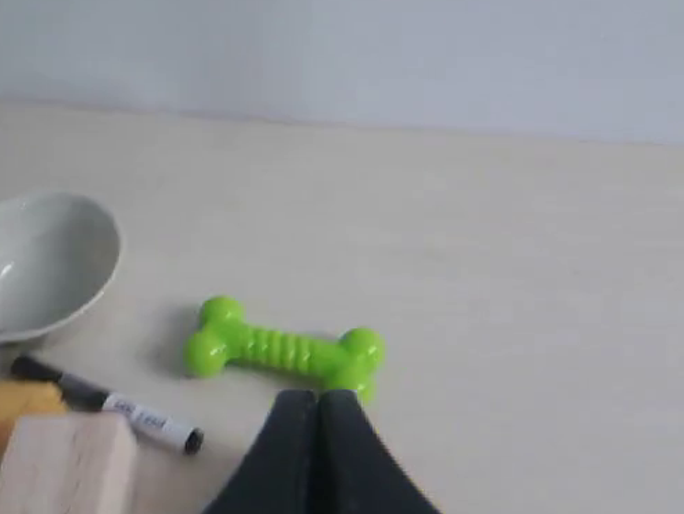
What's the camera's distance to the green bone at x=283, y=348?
Its depth is about 46cm.
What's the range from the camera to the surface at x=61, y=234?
Approximately 51cm.
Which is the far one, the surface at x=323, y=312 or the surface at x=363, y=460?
My answer is the surface at x=323, y=312.
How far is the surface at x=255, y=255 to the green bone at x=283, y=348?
Approximately 11cm.
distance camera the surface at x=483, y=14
About 53cm.
